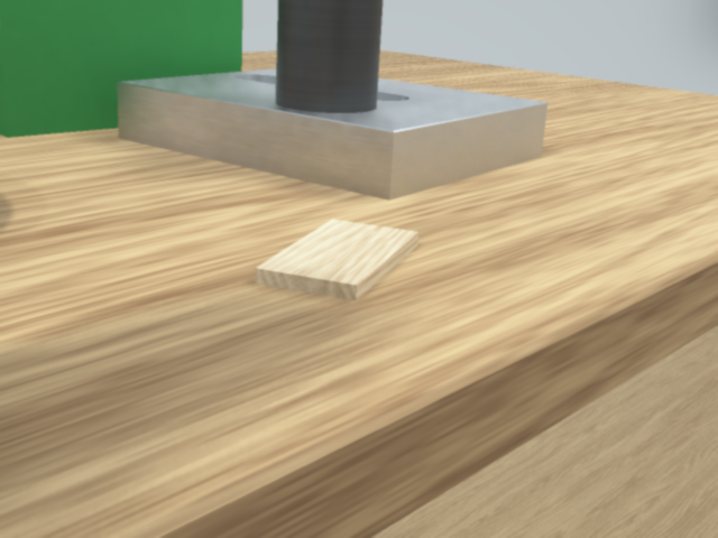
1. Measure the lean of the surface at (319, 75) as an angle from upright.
0 deg
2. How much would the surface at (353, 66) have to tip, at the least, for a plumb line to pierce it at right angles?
90 deg
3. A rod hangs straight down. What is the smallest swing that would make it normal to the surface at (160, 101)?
90 deg
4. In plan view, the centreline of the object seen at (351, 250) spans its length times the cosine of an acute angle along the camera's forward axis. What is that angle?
19 deg
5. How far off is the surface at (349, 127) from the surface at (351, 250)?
3.9 inches
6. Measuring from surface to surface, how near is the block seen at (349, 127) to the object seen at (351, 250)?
2.1 inches
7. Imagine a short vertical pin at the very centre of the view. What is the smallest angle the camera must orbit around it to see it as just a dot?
72 deg
